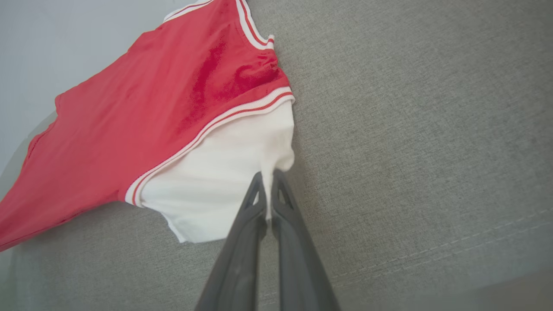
How far does the camera sit from pixel (x=110, y=222) (cm)? Tell me briefly.
Answer: The camera is separated from pixel (x=110, y=222) by 18.4 cm.
How far off is pixel (x=77, y=136) from whoever took this picture (cm)? Tell me briefly.
Answer: Along the camera's viewing axis, pixel (x=77, y=136) is 24.0 cm out.
Depth to pixel (x=327, y=28), please. Use cm. Tell me briefly.
Answer: From the lens, pixel (x=327, y=28) is about 19.1 cm away.
Let me know the depth of pixel (x=127, y=30). Use cm. Tell me briefly.
Answer: Pixel (x=127, y=30) sits 52.3 cm from the camera.
Measure how much further back pixel (x=473, y=73) is relative to pixel (x=500, y=290). Use cm. Tell me briefly.
Answer: The additional distance from the camera to pixel (x=473, y=73), beyond pixel (x=500, y=290), is 2.4 cm.
depth of pixel (x=225, y=210)
Use cm. Tell me briefly.
Answer: The distance between the lens and pixel (x=225, y=210) is 14.6 cm.
Say how far pixel (x=127, y=30) is from pixel (x=500, y=290). Use cm. Tell me briefly.
Answer: Between pixel (x=127, y=30) and pixel (x=500, y=290), the distance is 77.4 cm.
